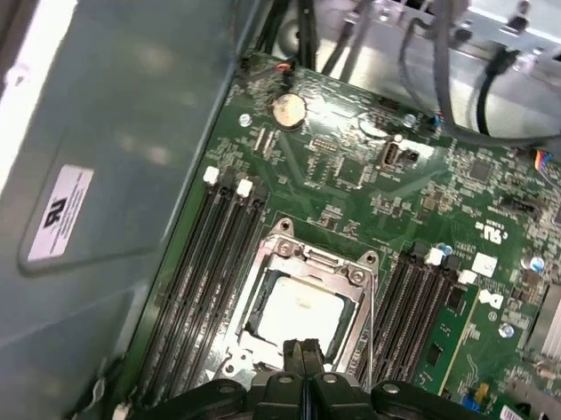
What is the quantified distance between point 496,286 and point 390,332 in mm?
71

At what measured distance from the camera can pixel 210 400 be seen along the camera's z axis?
0.094m

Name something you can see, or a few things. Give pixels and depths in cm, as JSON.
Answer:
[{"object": "cpu", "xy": [299, 310], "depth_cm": 20.6}, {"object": "motherboard", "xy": [370, 201], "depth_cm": 21.6}]

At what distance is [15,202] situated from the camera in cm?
8.7

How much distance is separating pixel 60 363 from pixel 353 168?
0.179 metres

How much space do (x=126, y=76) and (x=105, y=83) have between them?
0.011m

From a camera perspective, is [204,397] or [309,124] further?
[309,124]

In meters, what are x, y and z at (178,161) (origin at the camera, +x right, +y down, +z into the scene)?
(-0.055, -0.026, 0.188)

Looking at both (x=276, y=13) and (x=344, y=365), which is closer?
(x=344, y=365)

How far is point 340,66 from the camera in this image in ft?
0.769

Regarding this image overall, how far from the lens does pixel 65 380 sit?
0.156 m

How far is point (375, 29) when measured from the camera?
0.233 metres

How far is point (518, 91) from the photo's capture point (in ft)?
0.752

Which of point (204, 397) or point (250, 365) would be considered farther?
point (250, 365)

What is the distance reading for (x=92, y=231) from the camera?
12.9 centimetres

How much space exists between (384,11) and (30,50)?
0.222 meters

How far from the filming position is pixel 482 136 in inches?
8.22

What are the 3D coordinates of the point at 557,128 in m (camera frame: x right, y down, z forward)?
(0.180, -0.053, 0.228)
